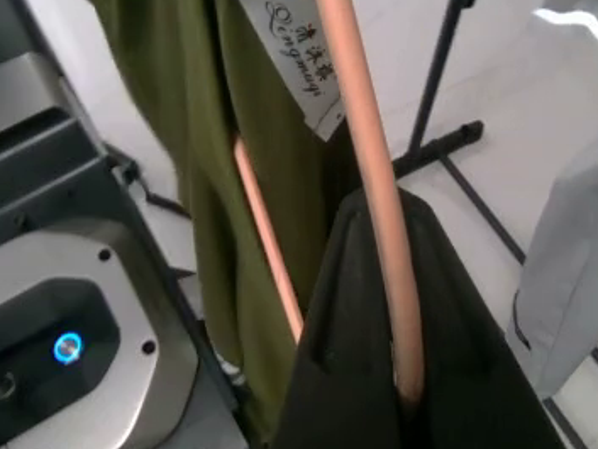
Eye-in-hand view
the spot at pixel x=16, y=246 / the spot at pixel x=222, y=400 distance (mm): 149
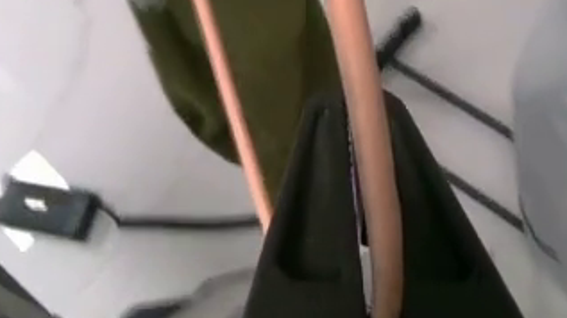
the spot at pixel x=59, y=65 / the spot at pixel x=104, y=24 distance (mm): 142
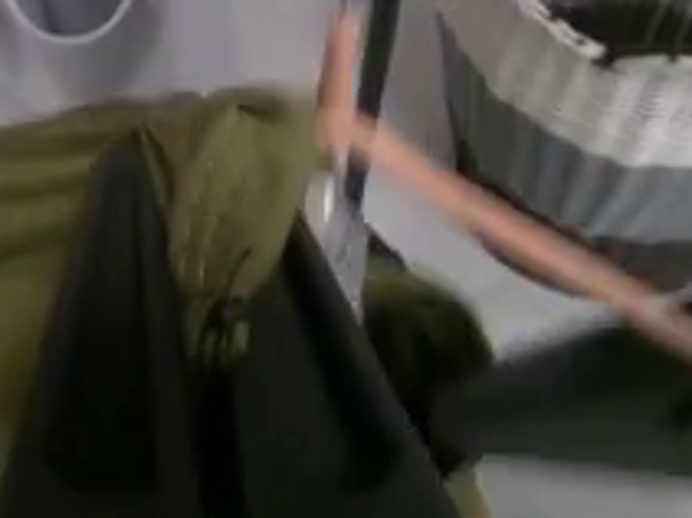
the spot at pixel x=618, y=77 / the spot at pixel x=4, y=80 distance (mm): 521
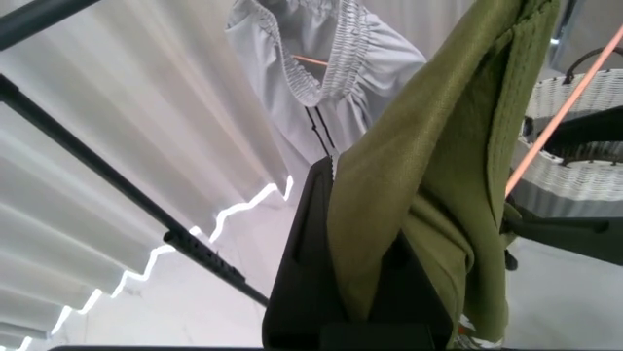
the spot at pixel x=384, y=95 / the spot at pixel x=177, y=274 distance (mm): 1396
